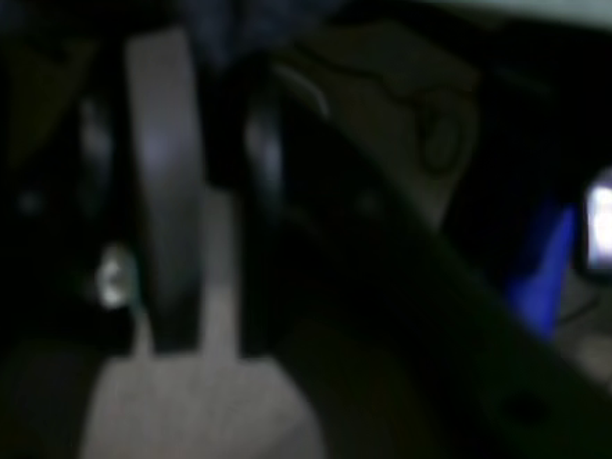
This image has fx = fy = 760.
Which of these two is further from the camera: point column 455, row 326, point column 136, row 128? Return JSON.
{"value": "point column 136, row 128"}
Quick one: depth of point column 536, row 275 in millimetres? Return JSON.
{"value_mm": 227}
Find the depth of point column 561, row 377. Answer in millimetres. Return JSON.
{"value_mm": 67}
From this vantage point, how far off is point column 107, row 144 in millimetres? Return JSON.
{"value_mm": 92}
camera to point column 244, row 27 distance pls
Answer in millimetres. Return JSON.
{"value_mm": 113}
